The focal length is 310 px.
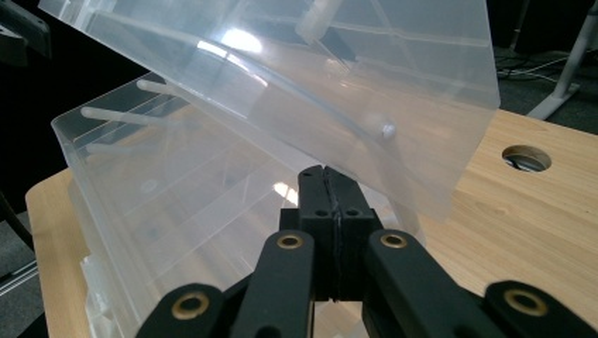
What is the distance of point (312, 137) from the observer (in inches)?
3.60

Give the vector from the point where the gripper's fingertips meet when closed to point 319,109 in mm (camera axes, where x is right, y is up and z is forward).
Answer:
(-3, 24, -24)

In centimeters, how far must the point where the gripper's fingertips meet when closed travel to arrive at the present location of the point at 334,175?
0.6

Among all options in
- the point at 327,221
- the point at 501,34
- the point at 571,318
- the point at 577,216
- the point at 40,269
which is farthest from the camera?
the point at 501,34

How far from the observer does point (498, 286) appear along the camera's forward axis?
0.06 meters

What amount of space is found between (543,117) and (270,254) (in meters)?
1.67

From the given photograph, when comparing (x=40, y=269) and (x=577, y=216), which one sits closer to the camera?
(x=577, y=216)

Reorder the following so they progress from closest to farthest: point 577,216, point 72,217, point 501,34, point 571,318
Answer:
point 571,318 → point 577,216 → point 72,217 → point 501,34

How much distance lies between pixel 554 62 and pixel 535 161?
1729 mm

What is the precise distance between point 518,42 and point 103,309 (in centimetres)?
223.2

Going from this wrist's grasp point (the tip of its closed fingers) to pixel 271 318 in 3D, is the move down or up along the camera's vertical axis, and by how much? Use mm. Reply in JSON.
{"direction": "down", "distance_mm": 18}

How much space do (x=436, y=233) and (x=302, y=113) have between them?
280mm

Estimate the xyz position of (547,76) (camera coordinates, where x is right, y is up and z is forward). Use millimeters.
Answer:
(1269, 471, 1548)

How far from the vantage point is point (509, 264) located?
279mm

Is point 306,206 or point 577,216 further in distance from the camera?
point 577,216

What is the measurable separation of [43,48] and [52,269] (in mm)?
277

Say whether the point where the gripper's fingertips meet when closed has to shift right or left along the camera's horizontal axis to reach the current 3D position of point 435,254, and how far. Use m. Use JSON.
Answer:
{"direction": "right", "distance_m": 0.125}

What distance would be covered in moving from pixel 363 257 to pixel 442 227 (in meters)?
0.28

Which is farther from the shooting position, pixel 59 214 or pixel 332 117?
pixel 59 214

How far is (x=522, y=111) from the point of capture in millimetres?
1400

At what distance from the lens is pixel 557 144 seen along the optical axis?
37.6 cm

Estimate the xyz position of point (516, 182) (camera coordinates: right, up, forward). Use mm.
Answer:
(247, -15, 345)

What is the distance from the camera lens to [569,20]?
1560mm

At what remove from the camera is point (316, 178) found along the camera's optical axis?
0.359ft

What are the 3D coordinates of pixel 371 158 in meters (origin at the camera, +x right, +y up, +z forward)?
(0.023, 0.003, 0.097)

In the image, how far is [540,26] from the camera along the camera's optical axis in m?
1.64

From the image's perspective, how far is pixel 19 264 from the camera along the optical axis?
1227 mm
